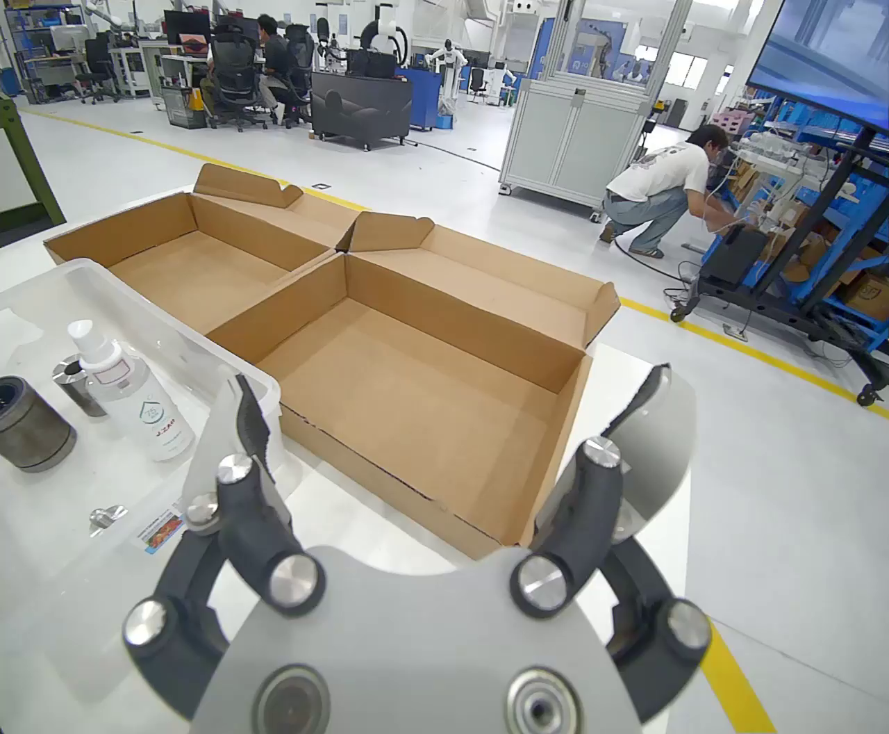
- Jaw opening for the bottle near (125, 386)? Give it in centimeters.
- 4cm.
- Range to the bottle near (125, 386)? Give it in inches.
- 9in.
